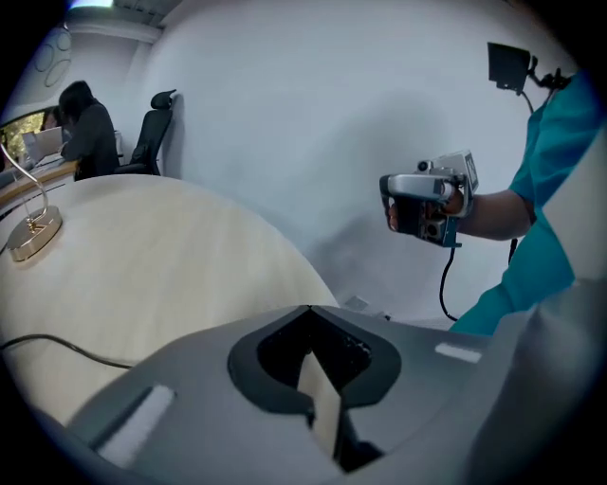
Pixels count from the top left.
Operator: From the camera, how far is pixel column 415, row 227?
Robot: 0.160 m
